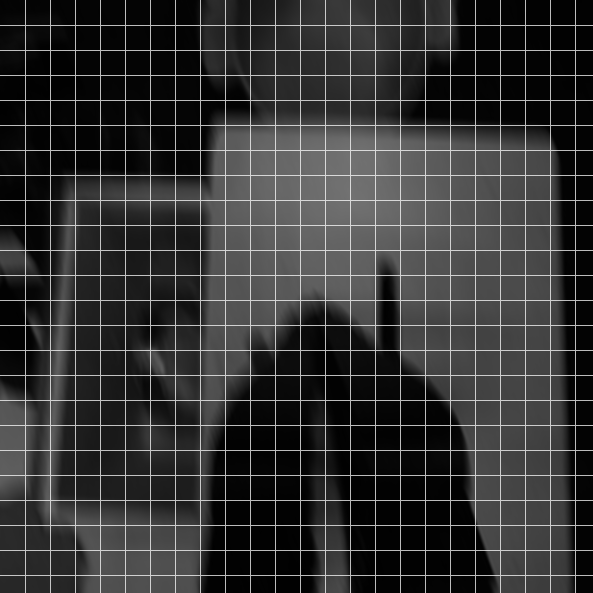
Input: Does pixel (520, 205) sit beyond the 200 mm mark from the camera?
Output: No
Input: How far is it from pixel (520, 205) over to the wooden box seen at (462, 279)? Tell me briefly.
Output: From pixel (520, 205) to the wooden box seen at (462, 279) it is 30 mm.
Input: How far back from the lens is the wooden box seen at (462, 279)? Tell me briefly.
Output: Measured from the camera, the wooden box seen at (462, 279) is 128 mm away.
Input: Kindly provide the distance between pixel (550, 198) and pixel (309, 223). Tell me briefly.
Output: The 3D distance between pixel (550, 198) and pixel (309, 223) comes to 87 mm.
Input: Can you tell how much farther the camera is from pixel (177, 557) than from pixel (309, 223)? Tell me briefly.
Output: Taking pixel (309, 223) as the reference, pixel (177, 557) is farther away by 112 mm.
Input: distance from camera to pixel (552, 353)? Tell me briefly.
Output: The estimated depth of pixel (552, 353) from the camera is 127 mm.
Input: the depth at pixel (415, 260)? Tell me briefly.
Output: Pixel (415, 260) sits 128 mm from the camera.
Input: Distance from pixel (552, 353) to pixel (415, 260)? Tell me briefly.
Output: A straight line from pixel (415, 260) to pixel (552, 353) would be 54 mm long.
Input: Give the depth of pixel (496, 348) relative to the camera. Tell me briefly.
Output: In camera coordinates, pixel (496, 348) has a depth of 127 mm.
